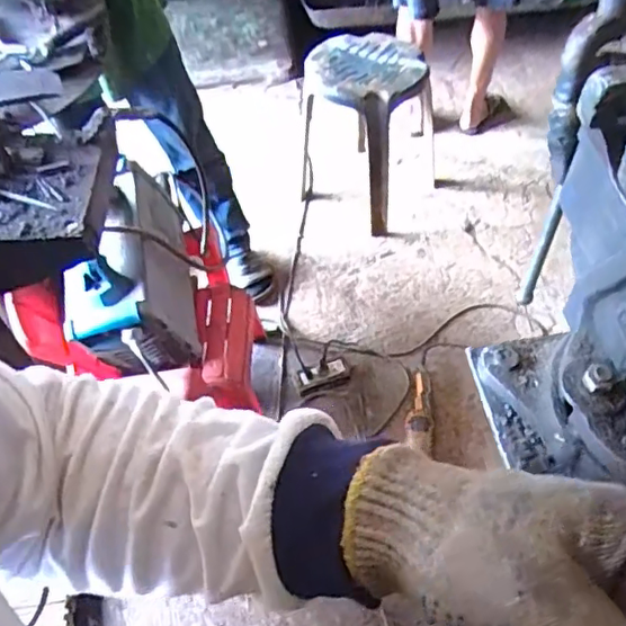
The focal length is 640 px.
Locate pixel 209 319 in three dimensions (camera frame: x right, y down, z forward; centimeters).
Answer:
(-23.5, 1.5, 151.3)

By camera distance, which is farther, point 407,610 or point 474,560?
point 407,610

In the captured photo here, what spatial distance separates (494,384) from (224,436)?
0.255 metres

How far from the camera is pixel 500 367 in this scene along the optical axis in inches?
18.90

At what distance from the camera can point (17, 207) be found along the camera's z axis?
83.2cm

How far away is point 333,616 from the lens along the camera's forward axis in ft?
4.047

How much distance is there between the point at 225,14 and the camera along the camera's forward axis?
2.241 m

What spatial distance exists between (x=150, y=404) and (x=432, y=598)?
0.167 meters

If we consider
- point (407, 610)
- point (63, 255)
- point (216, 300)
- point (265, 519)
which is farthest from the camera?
point (216, 300)

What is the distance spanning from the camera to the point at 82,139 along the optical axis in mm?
922

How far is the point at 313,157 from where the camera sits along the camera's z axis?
2037 millimetres

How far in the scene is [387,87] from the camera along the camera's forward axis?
5.292 feet

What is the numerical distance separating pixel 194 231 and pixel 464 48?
1.301m

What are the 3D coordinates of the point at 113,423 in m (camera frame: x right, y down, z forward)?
(-0.092, 0.052, 0.309)

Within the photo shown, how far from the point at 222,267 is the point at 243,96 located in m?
1.198

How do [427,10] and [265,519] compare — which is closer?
[265,519]

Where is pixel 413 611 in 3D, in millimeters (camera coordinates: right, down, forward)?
(195, 574, 1202)

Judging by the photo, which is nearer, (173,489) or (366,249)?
(173,489)

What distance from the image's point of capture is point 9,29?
3.426 feet

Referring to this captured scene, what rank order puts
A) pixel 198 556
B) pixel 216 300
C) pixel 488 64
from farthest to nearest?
1. pixel 488 64
2. pixel 216 300
3. pixel 198 556

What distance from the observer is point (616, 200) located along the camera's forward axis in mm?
426

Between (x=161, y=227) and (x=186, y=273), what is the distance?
0.351 ft

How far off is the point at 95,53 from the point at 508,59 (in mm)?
1601
